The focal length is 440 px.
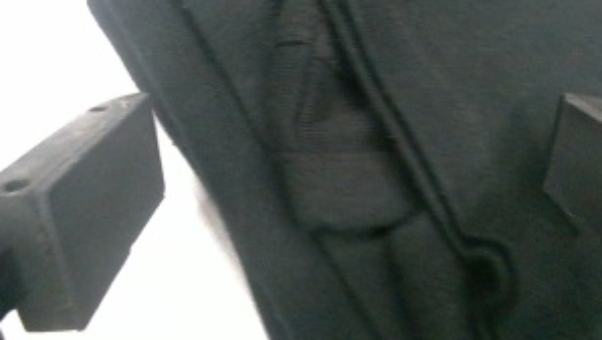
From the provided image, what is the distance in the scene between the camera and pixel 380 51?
0.079 metres

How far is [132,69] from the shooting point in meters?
0.093

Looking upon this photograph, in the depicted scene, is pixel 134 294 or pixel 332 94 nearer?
pixel 332 94

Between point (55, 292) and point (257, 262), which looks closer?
point (55, 292)

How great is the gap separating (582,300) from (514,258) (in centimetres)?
1.5

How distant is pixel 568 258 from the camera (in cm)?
7.7

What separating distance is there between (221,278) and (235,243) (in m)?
0.019

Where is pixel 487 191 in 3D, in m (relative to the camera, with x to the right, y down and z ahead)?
(0.034, 0.004, 0.078)

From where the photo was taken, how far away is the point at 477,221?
0.252ft

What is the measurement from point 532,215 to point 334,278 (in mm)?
41

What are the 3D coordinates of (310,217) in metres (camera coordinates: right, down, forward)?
(0.002, 0.008, 0.079)

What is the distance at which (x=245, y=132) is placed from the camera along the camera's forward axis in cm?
8.6

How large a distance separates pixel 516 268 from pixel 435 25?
0.048 m

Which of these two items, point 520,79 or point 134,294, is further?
point 134,294

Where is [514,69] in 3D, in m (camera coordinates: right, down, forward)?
(0.043, -0.020, 0.085)

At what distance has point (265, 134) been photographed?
3.30 inches

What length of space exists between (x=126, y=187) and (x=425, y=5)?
0.218ft

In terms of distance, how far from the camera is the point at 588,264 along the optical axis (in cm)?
7.7

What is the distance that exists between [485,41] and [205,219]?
75mm

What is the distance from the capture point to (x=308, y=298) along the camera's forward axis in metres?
0.092

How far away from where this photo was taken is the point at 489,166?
3.11 inches
